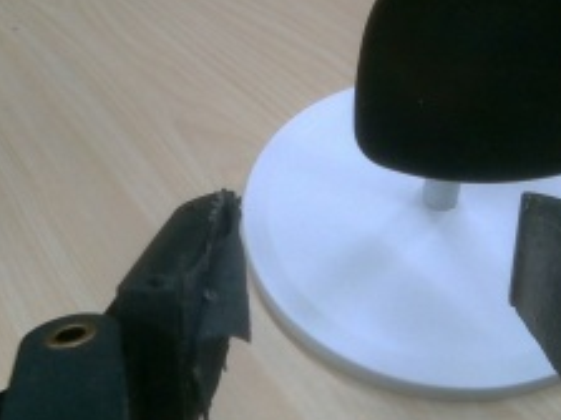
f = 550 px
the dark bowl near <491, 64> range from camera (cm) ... 14.6
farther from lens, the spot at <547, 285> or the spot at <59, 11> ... spot at <59, 11>
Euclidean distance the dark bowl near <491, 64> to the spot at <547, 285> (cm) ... 7.9
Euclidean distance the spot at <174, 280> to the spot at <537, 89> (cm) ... 12.2
